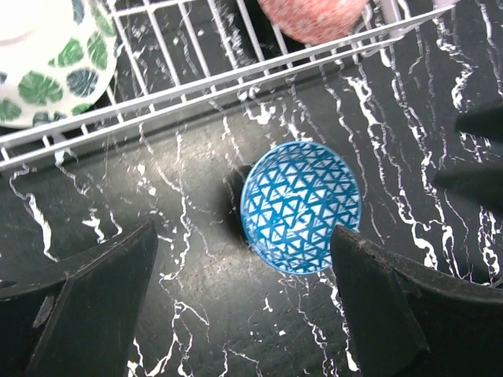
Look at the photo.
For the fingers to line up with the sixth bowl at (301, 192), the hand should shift 2.3 inches right.
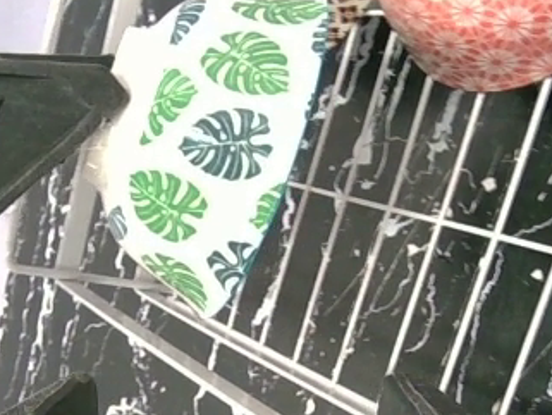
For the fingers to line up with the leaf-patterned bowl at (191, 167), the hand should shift 0.6 inches left.
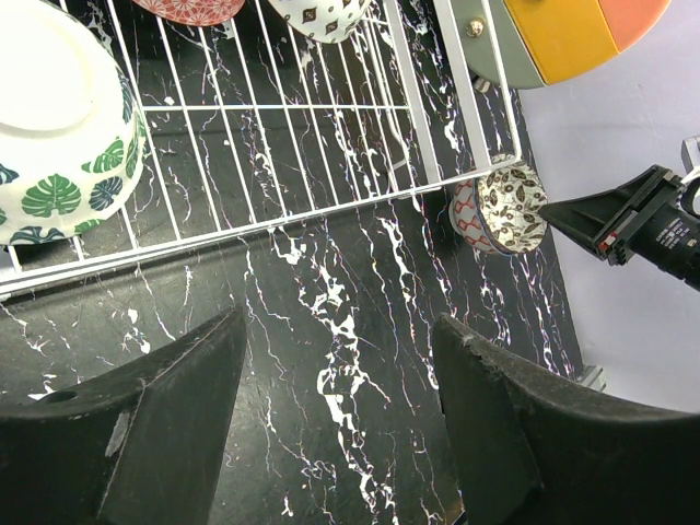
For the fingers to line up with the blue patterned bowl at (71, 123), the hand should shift 4.2 inches left.
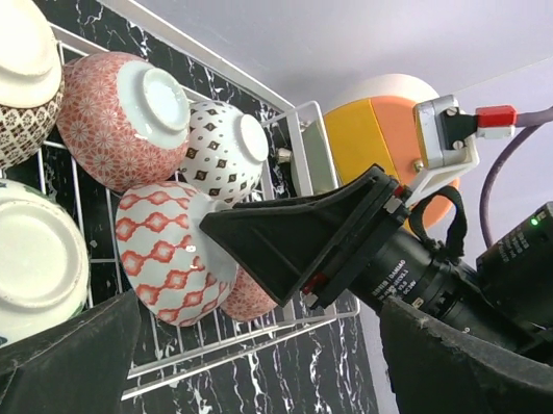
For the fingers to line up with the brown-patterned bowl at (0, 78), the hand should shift 5.2 inches left.
